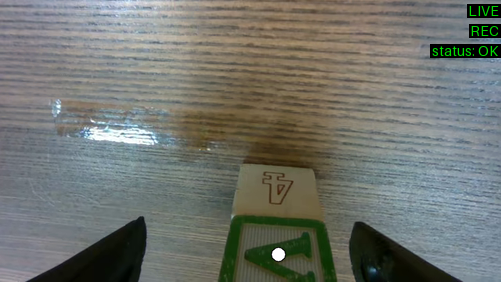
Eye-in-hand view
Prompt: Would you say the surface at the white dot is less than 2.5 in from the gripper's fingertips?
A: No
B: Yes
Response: B: Yes

